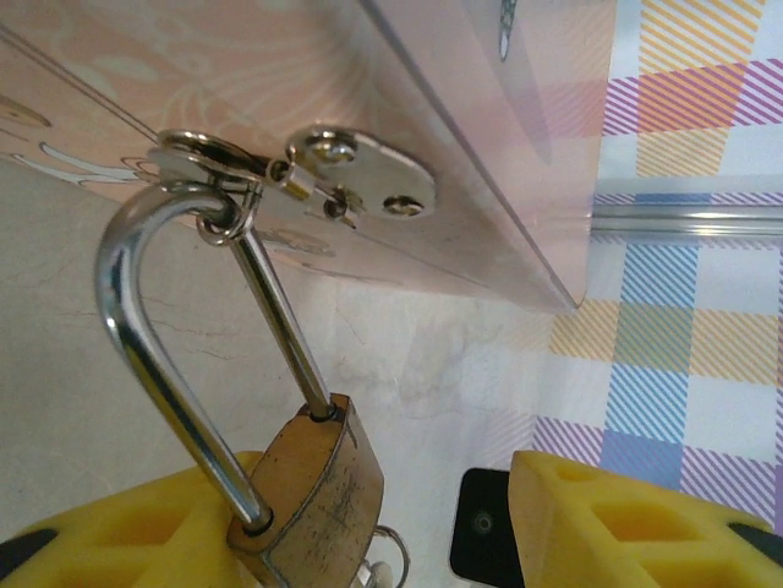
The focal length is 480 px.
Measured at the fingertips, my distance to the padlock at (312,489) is 2.5 centimetres.
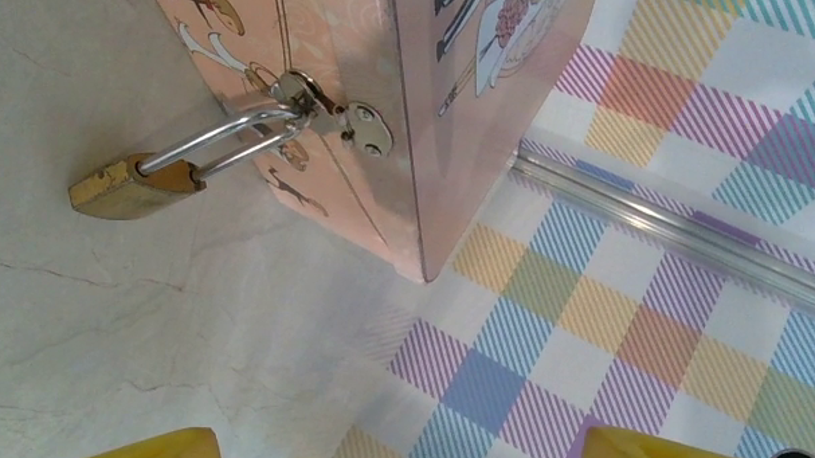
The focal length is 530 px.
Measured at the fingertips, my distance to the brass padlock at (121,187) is 10.8 centimetres.
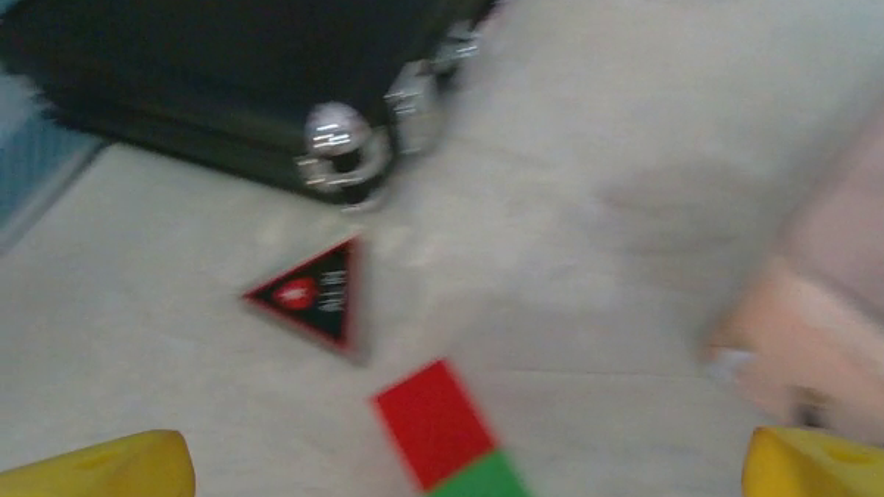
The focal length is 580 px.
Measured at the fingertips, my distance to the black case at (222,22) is 24.4 centimetres.
